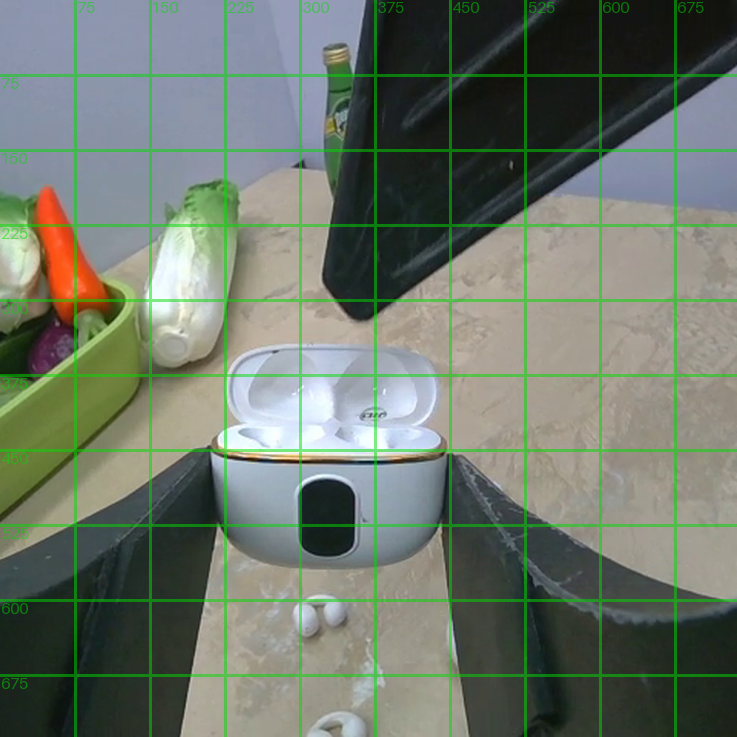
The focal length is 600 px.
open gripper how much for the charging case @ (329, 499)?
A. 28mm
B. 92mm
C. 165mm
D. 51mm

D. 51mm

